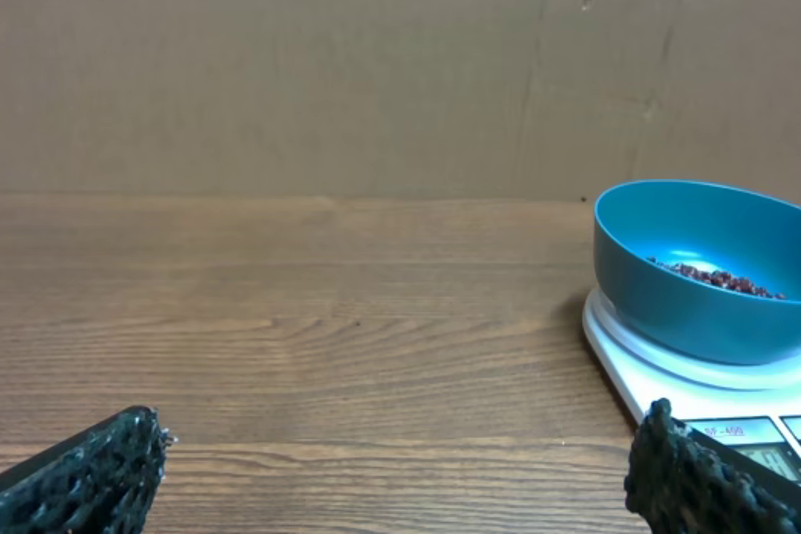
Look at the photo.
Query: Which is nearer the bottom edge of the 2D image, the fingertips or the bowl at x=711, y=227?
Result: The fingertips
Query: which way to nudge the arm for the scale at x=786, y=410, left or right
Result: Right
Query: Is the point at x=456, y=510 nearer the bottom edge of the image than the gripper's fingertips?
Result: Yes
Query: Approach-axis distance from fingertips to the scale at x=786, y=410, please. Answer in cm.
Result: 15.8 centimeters
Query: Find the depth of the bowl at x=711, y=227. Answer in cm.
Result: 40.1 centimeters
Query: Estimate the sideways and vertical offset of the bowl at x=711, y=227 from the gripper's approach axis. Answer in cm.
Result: 24.8 centimeters right and 8.0 centimeters down
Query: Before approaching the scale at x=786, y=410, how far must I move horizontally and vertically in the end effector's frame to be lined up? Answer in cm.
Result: 23.2 centimeters right and 14.2 centimeters down
